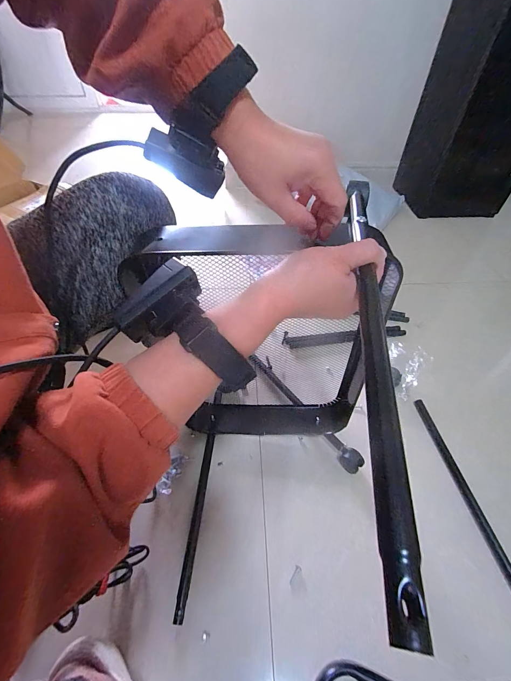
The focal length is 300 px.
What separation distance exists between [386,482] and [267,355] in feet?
1.927

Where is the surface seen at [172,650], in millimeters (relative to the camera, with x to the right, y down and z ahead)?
(-106, 401, 405)

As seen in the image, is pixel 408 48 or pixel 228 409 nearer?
pixel 228 409

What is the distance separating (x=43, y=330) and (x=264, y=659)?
0.475 metres

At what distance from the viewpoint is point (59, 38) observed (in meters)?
1.694

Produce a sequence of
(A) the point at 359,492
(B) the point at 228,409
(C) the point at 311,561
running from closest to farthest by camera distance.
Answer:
(C) the point at 311,561 → (A) the point at 359,492 → (B) the point at 228,409

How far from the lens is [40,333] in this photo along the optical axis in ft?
0.707

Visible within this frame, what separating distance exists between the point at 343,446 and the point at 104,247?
0.497m

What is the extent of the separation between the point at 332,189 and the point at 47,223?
295mm

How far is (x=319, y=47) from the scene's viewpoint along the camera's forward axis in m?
1.450

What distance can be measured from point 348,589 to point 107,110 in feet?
9.001

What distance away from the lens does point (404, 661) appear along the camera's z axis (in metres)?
0.389

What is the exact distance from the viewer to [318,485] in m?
0.539

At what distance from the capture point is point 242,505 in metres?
0.522

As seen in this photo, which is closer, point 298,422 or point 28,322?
point 28,322

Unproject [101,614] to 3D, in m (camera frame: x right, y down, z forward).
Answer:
(-0.208, 0.369, 0.421)

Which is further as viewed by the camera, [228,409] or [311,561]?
[228,409]

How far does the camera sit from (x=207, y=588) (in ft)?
1.480

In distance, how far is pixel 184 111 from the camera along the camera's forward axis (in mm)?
227

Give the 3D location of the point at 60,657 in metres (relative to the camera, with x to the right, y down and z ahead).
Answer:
(-0.232, 0.377, 0.374)

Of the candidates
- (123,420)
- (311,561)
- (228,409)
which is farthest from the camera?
(228,409)

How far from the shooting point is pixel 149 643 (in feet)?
1.337

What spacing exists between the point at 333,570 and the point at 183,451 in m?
0.308
